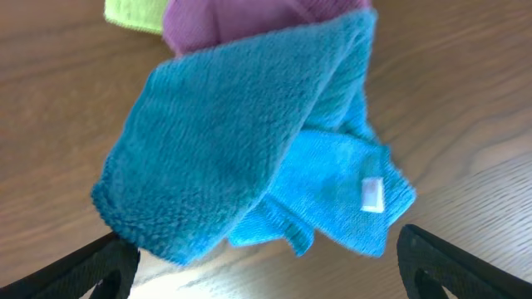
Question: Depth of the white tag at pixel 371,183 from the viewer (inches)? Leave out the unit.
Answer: 8

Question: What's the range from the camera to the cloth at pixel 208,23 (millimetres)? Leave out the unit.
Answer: 174

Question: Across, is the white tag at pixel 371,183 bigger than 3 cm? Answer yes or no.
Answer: no

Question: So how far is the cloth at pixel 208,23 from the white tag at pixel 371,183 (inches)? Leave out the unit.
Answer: 6

